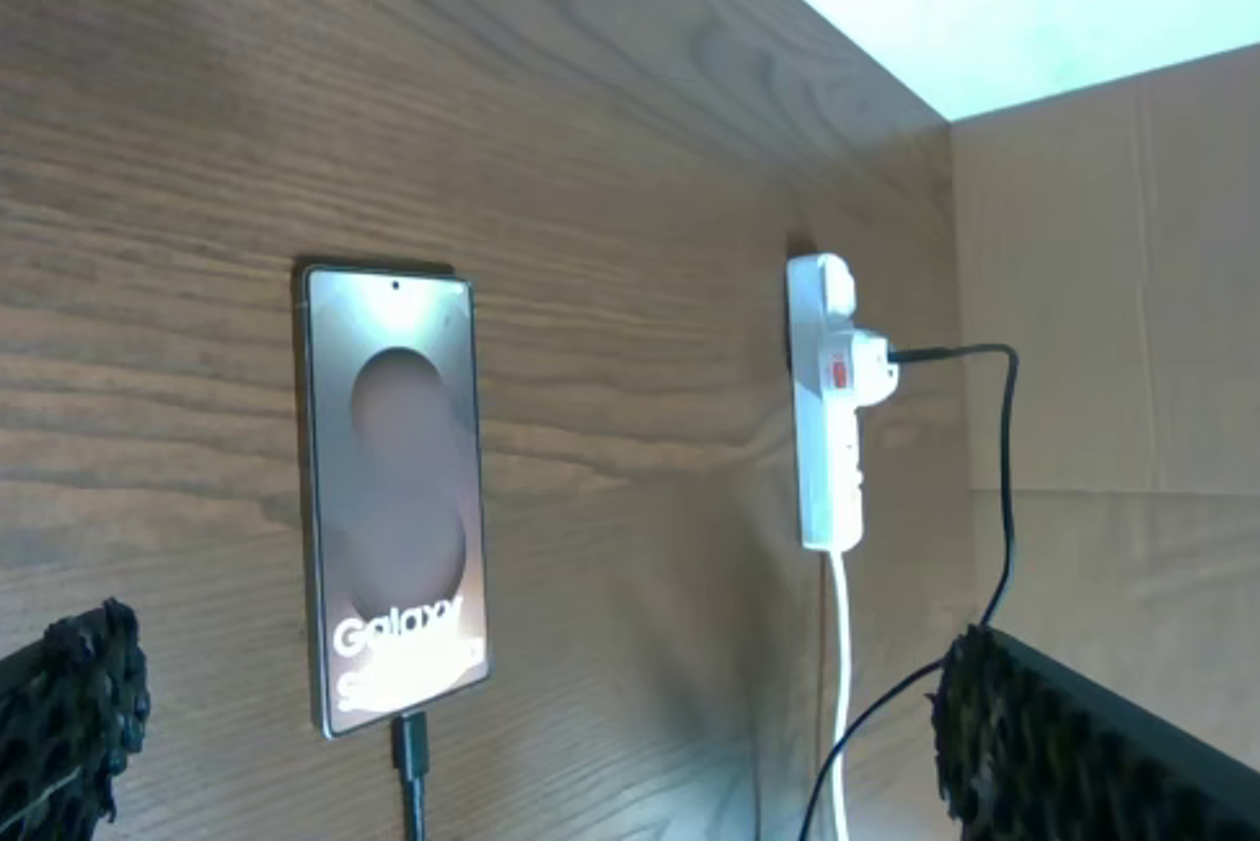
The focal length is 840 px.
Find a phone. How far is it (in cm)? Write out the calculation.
Pixel: (386, 324)
Edge pixels: (382, 269), (404, 711)
Apparent size = √((404 − 382)² + (711 − 269)²) = 443 px
Actual size ≈ 16.1 cm
Depth = focal length × actual size ÷ apparent size = 840 × 16.1 ÷ 443 = 30.5 cm
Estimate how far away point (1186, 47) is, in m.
0.764
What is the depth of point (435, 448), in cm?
32.3
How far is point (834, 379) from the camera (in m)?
0.552
